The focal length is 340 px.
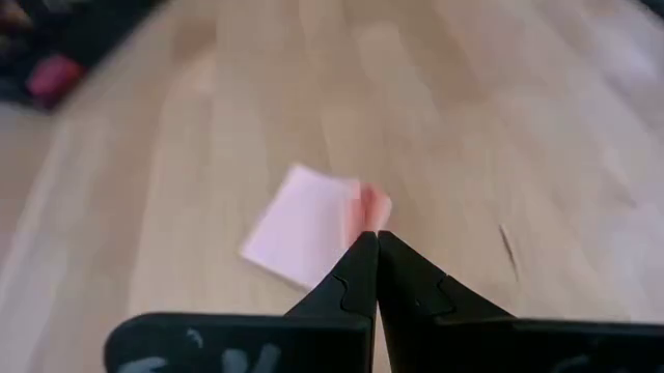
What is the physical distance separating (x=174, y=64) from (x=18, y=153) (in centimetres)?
15.4

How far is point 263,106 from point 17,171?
8.23 inches

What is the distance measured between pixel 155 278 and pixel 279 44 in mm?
246

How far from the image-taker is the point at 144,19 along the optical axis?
385mm

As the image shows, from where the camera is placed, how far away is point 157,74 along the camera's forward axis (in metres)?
0.329

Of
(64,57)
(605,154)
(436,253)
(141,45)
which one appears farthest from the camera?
(141,45)

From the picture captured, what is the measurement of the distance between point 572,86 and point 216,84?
1.013ft

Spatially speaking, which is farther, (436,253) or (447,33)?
(447,33)

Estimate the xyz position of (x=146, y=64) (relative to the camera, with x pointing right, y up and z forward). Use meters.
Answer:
(-0.192, 0.127, 0.339)

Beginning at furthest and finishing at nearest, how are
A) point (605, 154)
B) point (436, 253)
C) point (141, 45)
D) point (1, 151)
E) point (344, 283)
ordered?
point (141, 45) > point (1, 151) > point (605, 154) > point (436, 253) > point (344, 283)

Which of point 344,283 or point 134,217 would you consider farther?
point 134,217

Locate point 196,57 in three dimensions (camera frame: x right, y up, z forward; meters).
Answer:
(-0.140, 0.134, 0.338)

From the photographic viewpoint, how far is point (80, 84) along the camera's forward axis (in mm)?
331

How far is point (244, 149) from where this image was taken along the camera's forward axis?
0.873ft

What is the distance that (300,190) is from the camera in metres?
0.236

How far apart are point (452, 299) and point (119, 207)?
0.846 ft

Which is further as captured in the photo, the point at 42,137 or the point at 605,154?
the point at 42,137

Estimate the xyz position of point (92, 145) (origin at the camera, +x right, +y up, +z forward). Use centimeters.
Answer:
(-20.7, 3.8, 28.4)

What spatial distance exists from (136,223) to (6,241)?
0.311ft

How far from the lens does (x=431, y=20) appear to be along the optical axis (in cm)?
33.9

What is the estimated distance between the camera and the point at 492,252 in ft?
0.671

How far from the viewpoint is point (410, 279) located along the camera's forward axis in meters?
0.072

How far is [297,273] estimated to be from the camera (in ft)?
0.652
